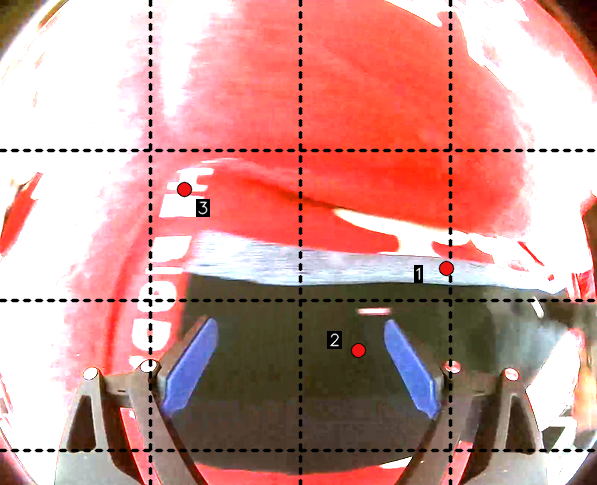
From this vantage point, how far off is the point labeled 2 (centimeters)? 18.3 cm
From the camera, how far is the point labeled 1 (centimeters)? 23.3 cm
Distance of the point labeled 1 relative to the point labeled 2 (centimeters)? 14.8 cm
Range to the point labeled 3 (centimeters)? 22.5 cm
